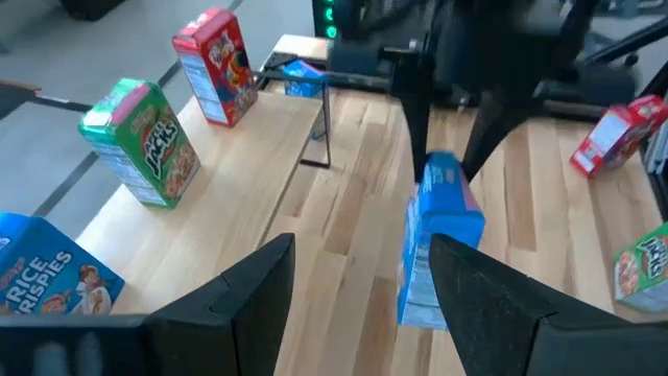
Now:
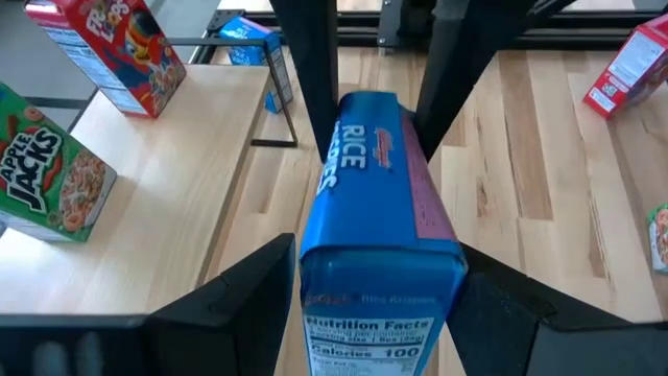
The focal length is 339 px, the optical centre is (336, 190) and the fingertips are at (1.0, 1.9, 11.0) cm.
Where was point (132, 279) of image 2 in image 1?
[207, 240]
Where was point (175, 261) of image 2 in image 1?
[241, 231]
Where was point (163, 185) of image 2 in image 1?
[234, 176]
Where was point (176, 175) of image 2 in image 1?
[245, 170]
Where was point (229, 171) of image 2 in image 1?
[286, 172]
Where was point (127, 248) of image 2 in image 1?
[205, 217]
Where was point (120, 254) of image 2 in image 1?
[199, 221]
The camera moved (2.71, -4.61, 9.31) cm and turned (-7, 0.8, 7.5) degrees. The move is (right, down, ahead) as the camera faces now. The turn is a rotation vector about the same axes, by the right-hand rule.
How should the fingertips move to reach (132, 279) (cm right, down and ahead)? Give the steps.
In image 1: (207, 240)
Lens distortion: small
With the camera's turn undone = (207, 240) rotated by (7, -0.8, -7.5) degrees = (208, 215)
Shift in x = 208 − 132 = 76 px
Pixels from centre = 208 − 336 = -128 px
Depth = (focal length × move right − pixels from centre × move ahead) / shift = (339 × 2.71 − (-128) × 9.31) / 76 = (918.69 − (-1191.68)) / 76 = 2110.37 / 76 = 27.8 cm
Right of the camera ≈ -16.9 cm
Down from the camera ≈ 7.3 cm
From the fingertips = (right, down, depth) − fingertips = (-16.9, 7.3, 27.8) − (1.0, 1.9, 11.0) = (-17.9, 5.4, 16.8) cm
If I closed now, would that point be between the fingertips? no
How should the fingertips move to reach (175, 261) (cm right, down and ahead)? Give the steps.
In image 1: (241, 231)
Lens distortion: small
With the camera's turn undone = (241, 231) rotated by (7, -0.8, -7.5) degrees = (240, 202)
Shift in x = 240 − 175 = 65 px
Pixels from centre = 240 − 336 = -96 px
Depth = (focal length × move right − pixels from centre × move ahead) / shift = (339 × 2.71 − (-96) × 9.31) / 65 = (918.69 − (-893.76)) / 65 = 1812.45 / 65 = 27.9 cm
Right of the camera = (x − centre x) × depth / focal length = (175 − 336) × 27.9 / 339 = -13.3 cm
Down from the camera = (y − centre y) × depth / focal length = (261 − 190) × 27.9 / 339 = 5.8 cm
From the fingertips = (right, down, depth) − fingertips = (-13.3, 5.8, 27.9) − (1.0, 1.9, 11.0) = (-14.3, 3.9, 16.9) cm
If I closed now, would that point be between the fingertips? no
